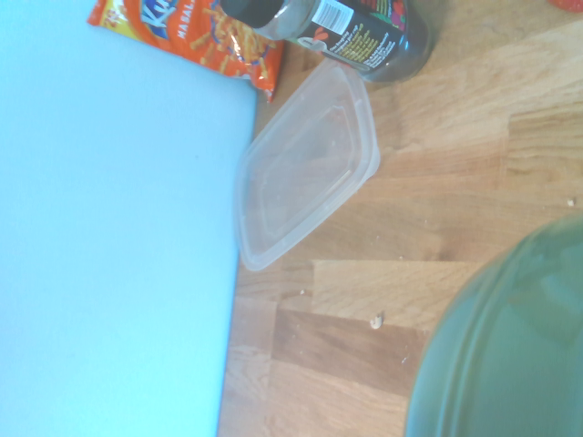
Q: What's the distance to point column 221, row 115 from the camera position (centimetres)? No need to be exact.
A: 64
Q: Could you check which is nearer to the camera, point column 392, row 256 or point column 76, row 306?
A: point column 392, row 256
Q: Any idea how far point column 21, row 182 is from point column 402, row 83 (centimetres)? No need to be exact.
A: 35
